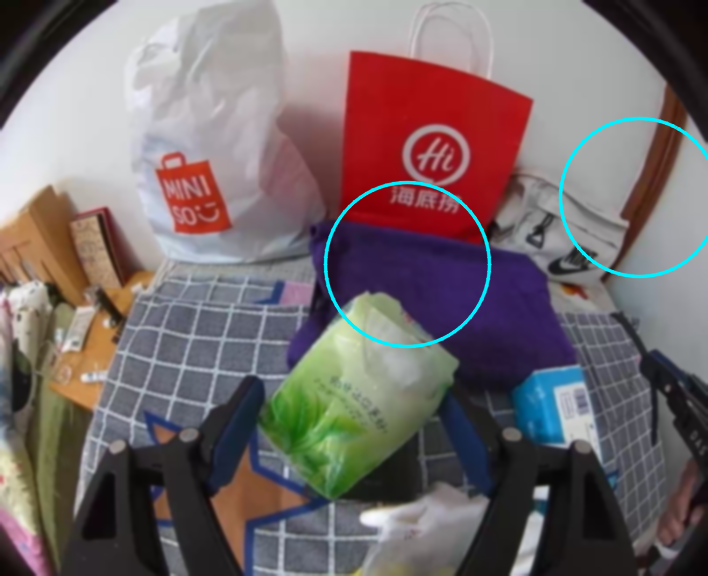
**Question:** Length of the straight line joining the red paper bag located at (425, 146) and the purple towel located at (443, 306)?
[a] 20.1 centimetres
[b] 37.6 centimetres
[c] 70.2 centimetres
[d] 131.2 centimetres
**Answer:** [a] 20.1 centimetres

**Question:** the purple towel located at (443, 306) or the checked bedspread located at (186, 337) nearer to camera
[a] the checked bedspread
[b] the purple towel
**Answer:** [a] the checked bedspread

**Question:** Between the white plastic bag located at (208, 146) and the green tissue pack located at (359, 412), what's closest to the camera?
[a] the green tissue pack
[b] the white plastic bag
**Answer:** [a] the green tissue pack

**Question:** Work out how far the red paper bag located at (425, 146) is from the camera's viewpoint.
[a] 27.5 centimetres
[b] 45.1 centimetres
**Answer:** [a] 27.5 centimetres

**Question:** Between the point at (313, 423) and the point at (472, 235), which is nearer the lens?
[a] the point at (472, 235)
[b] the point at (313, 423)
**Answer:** [b] the point at (313, 423)

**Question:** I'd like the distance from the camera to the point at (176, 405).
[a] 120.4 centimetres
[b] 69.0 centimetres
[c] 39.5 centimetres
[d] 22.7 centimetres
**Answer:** [d] 22.7 centimetres

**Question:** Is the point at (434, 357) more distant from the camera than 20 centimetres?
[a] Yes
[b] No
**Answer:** [b] No

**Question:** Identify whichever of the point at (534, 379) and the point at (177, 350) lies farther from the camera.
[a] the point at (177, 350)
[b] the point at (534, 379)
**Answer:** [a] the point at (177, 350)

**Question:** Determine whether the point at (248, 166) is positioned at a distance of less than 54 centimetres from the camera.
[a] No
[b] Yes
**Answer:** [b] Yes

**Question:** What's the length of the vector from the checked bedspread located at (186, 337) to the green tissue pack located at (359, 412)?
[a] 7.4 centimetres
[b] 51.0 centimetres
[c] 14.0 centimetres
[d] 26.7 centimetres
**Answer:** [d] 26.7 centimetres

